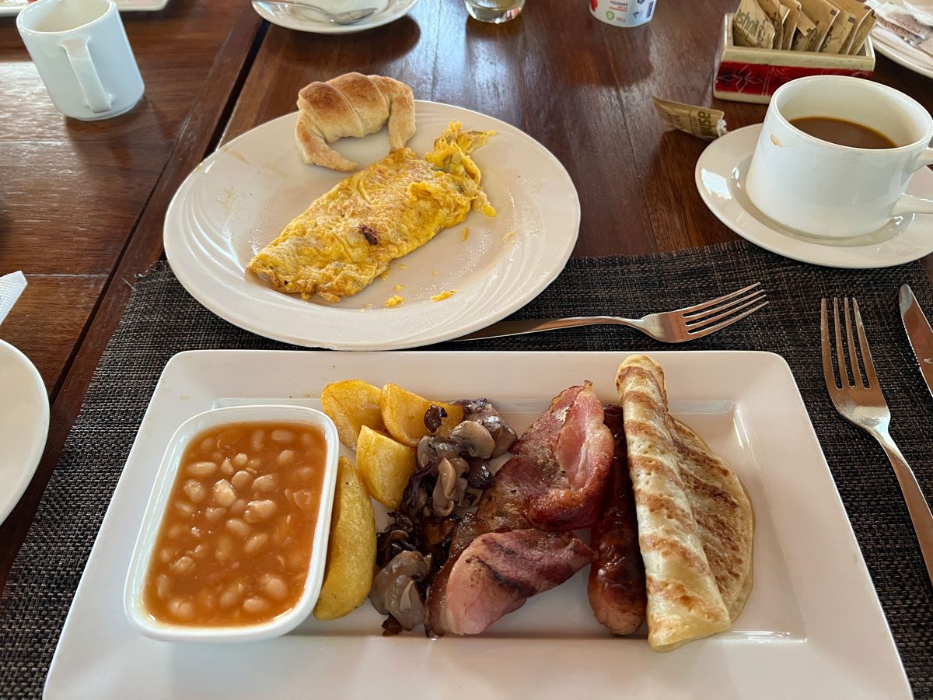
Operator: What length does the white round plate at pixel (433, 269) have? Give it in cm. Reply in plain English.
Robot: My estimate is 26.6 centimetres.
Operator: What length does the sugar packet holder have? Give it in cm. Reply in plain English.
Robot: My estimate is 11.6 centimetres.
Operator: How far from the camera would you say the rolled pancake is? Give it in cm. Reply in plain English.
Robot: Roughly 39.0 centimetres from the viewpoint.
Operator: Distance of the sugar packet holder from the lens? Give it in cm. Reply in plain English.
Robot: About 64.5 centimetres from the camera.
